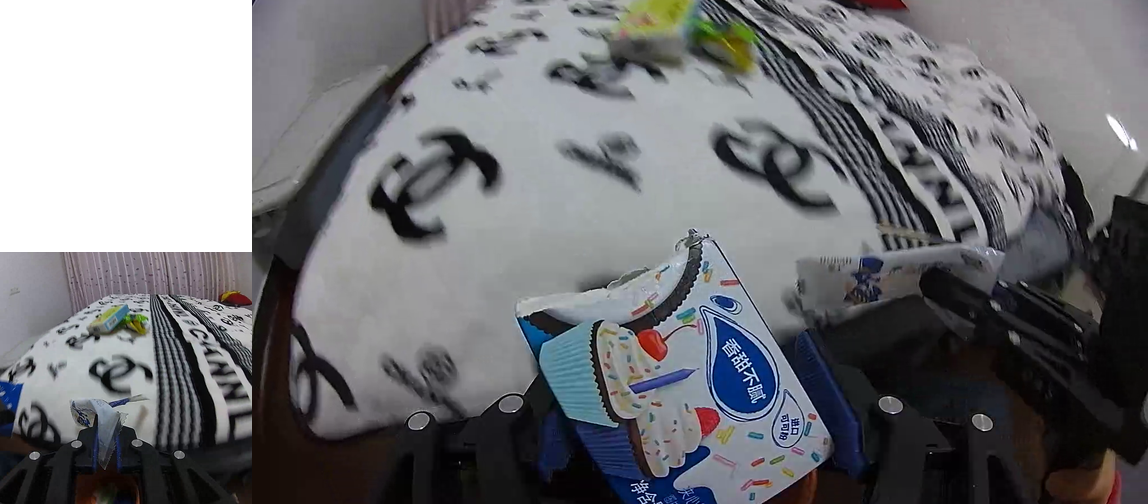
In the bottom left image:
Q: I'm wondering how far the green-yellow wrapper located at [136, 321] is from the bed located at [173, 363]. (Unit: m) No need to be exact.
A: 0.19 m
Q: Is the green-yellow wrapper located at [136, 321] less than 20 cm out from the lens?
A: no
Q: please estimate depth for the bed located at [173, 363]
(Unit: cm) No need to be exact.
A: 27 cm
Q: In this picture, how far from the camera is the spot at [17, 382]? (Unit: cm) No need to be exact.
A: 26 cm
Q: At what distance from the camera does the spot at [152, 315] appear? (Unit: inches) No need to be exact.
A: 23 in
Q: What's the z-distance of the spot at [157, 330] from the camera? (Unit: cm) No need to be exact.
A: 41 cm
